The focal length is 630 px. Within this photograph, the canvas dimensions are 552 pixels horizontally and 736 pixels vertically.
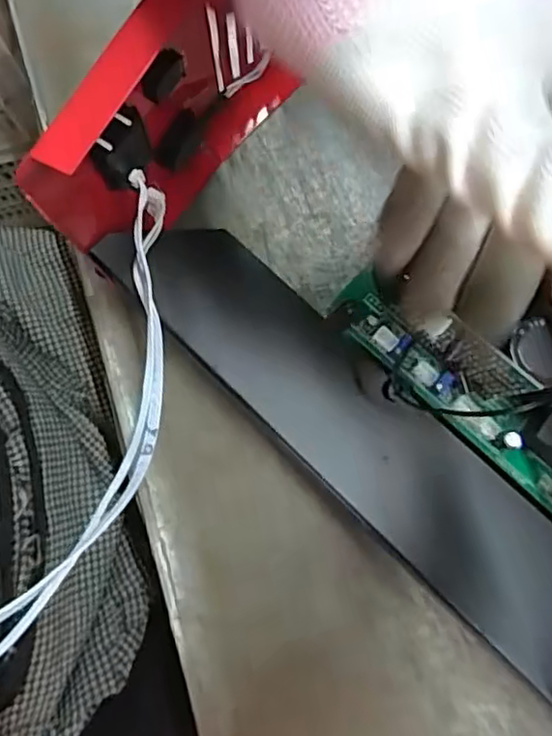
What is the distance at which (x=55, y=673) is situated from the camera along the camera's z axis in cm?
38.9

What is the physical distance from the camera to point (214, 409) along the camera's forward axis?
0.33 metres

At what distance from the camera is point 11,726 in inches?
14.72

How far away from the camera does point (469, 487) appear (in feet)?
1.12

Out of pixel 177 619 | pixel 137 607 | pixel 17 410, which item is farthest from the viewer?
pixel 137 607

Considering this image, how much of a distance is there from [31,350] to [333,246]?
210 millimetres

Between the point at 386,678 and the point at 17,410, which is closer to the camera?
the point at 386,678

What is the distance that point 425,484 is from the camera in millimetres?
354

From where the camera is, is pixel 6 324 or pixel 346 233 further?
pixel 6 324

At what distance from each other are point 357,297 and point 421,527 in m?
0.13

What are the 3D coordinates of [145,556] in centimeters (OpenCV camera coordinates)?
(-8.5, 11.2, 44.0)

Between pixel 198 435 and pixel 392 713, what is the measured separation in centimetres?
14.6

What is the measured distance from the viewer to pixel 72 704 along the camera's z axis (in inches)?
15.84

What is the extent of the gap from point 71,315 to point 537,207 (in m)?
0.35

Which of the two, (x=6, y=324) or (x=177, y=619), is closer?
(x=177, y=619)

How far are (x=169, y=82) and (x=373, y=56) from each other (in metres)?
0.14

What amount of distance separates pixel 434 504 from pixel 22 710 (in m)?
0.24

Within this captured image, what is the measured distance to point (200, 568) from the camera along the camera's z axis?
1.057ft

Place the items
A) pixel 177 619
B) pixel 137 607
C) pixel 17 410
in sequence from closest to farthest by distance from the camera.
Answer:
pixel 177 619 < pixel 17 410 < pixel 137 607

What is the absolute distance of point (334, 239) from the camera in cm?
33.8

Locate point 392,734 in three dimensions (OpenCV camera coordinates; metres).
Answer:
(0.049, 0.151, 0.321)

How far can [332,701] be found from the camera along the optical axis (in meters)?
0.32

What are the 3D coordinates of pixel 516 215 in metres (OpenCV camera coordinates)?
(0.052, -0.034, 0.133)
